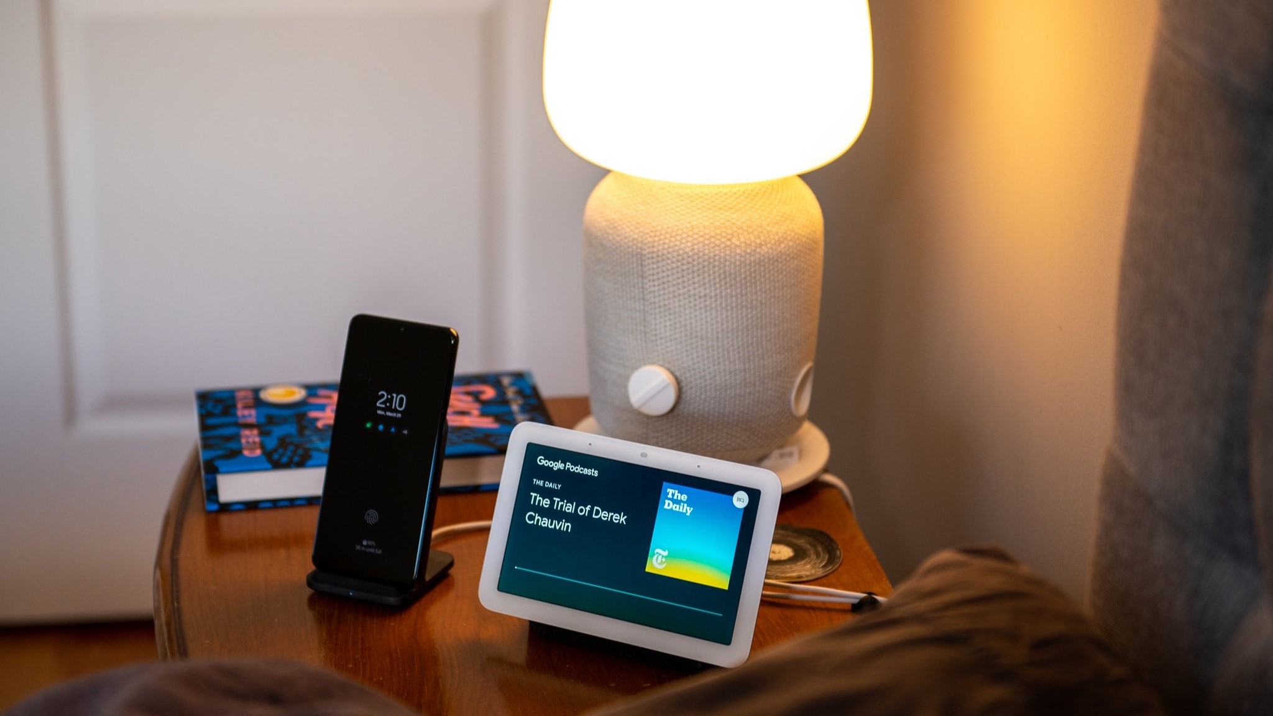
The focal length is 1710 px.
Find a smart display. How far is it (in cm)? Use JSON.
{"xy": [631, 543], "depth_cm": 101.0}
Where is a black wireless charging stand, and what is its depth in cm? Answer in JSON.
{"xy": [382, 589], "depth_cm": 106.3}
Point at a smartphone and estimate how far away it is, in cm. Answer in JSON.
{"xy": [385, 450], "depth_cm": 107.7}
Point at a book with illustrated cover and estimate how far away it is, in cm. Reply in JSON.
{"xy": [299, 437], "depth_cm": 122.8}
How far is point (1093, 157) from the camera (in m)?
1.068
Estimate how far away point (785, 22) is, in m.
1.051
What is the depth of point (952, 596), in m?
0.821
